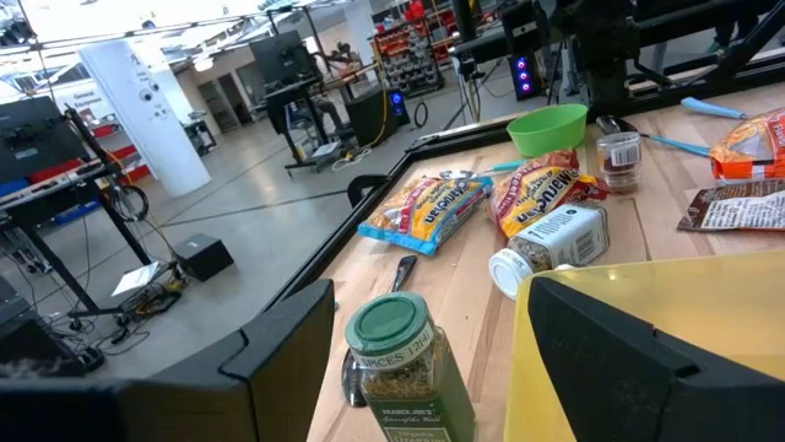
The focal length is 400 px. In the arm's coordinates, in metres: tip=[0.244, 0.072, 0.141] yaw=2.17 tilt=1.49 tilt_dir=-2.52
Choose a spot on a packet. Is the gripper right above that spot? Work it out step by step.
Packet: at (415, 220)
Spot straight below the gripper: below the picture
Error right in the picture ~ -0.032 m
Error up in the picture ~ 0.338 m
Picture right, in the arm's axes = (cos(yaw), sin(yaw)) = (cos(2.17), sin(2.17)) = (-0.564, 0.826)
Picture up, in the arm's axes = (-sin(yaw), cos(yaw)) = (-0.826, -0.564)
Move = error right * picture right + error up * picture up = -0.032 * (-0.564, 0.826) + 0.338 * (-0.826, -0.564) = (-0.261, -0.217) m
Goal = tip + move = (0.244, 0.072) + (-0.261, -0.217) = (-0.017, -0.145) m
Length of the move = sqrt((-0.261)**2 + (-0.217)**2) = 0.339 m
Lined up (within 0.02 m)? 0.339 >= 0.02, so no
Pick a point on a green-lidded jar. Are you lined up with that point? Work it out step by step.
Green-lidded jar: at (412, 387)
Spot straight below the gripper: below the picture
Error right in the picture ~ -0.034 m
Error up in the picture ~ 0.057 m
Picture right, in the arm's axes = (cos(yaw), sin(yaw)) = (cos(2.17), sin(2.17)) = (-0.564, 0.826)
Picture up, in the arm's axes = (-sin(yaw), cos(yaw)) = (-0.826, -0.564)
Move = error right * picture right + error up * picture up = -0.034 * (-0.564, 0.826) + 0.057 * (-0.826, -0.564) = (-0.028, -0.060) m
Goal = tip + move = (0.244, 0.072) + (-0.028, -0.060) = (0.216, 0.012) m
Length of the move = sqrt((-0.028)**2 + (-0.060)**2) = 0.066 m
Lined up (within 0.02 m)? 0.066 >= 0.02, so no
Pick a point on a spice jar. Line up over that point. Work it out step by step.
Spice jar: at (566, 240)
Spot straight below the gripper: below the picture
Error right in the picture ~ 0.093 m
Error up in the picture ~ 0.199 m
Picture right, in the arm's axes = (cos(yaw), sin(yaw)) = (cos(2.17), sin(2.17)) = (-0.564, 0.826)
Picture up, in the arm's axes = (-sin(yaw), cos(yaw)) = (-0.826, -0.564)
Move = error right * picture right + error up * picture up = 0.093 * (-0.564, 0.826) + 0.199 * (-0.826, -0.564) = (-0.217, -0.035) m
Goal = tip + move = (0.244, 0.072) + (-0.217, -0.035) = (0.027, 0.037) m
Length of the move = sqrt((-0.217)**2 + (-0.035)**2) = 0.220 m
Lined up before the move (within 0.02 m)? 0.220 >= 0.02, so no
